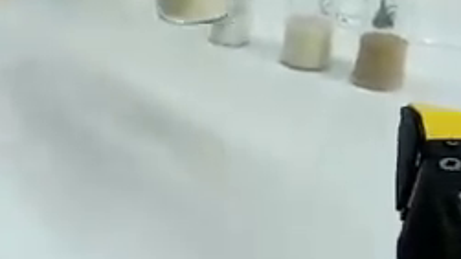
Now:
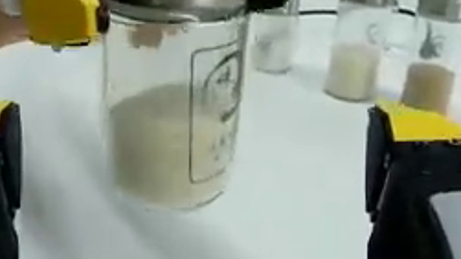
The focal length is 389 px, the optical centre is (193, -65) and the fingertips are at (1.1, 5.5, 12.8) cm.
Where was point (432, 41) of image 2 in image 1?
[387, 11]
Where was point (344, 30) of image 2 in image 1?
[297, 2]
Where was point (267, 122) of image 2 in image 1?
[227, 94]
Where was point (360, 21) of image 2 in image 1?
out of view
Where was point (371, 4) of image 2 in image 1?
out of view
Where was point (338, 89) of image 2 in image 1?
[294, 59]
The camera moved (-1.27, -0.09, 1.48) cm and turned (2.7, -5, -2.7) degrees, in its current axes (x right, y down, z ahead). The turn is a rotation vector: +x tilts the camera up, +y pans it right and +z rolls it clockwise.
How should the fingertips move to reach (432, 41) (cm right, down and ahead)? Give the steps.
In image 1: (387, 11)
Lens distortion: too large to triangulate
Depth: about 28.0 cm
Right of the camera: about 20.6 cm
Down from the camera: about 9.1 cm
From the fingertips = (right, down, depth) - fingertips = (20.6, 9.1, 28.0) - (1.1, 5.5, 12.8) = (19.5, 3.6, 15.2) cm
Between the fingers? no
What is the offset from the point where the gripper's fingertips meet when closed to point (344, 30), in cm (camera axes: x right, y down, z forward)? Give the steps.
In image 1: (297, 2)
Lens distortion: too large to triangulate
Depth: about 34.5 cm
Right of the camera: about 14.5 cm
Down from the camera: about 9.1 cm
From the fingertips = (right, down, depth) - fingertips = (14.5, 9.1, 34.5) - (1.1, 5.5, 12.8) = (13.4, 3.6, 21.7) cm
Between the fingers? no
